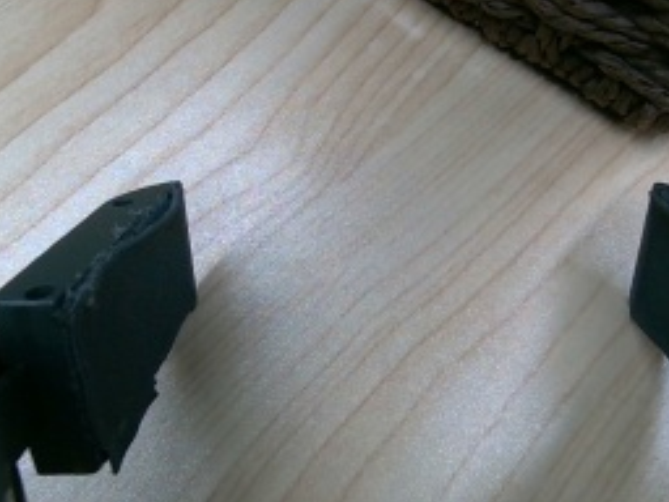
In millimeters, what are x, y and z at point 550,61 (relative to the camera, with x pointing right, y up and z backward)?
(45, 40, -115)

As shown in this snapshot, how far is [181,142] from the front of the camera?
119 mm

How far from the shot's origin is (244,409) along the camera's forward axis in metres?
0.098

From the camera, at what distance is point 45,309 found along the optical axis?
2.48 inches

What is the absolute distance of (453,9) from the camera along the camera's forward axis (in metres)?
0.126

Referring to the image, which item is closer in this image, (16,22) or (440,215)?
(440,215)

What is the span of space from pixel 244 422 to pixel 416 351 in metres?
0.032

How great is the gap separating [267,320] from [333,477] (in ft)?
0.095

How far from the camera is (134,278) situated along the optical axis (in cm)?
7.7

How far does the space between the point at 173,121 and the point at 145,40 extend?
24 millimetres

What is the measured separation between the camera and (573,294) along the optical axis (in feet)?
0.338

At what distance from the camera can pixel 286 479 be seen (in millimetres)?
93

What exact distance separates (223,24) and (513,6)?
0.065m

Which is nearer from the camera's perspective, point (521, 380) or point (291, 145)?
point (521, 380)

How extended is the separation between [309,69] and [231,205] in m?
0.036

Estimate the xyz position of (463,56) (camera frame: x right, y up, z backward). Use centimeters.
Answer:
(2.9, 4.4, -12.5)

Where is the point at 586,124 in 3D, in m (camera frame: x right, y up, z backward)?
(0.054, 0.027, -0.117)

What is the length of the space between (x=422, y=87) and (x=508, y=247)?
4.1 centimetres

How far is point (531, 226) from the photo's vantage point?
0.356 feet

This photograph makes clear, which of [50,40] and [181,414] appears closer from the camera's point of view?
[181,414]

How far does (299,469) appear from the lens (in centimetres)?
9.4
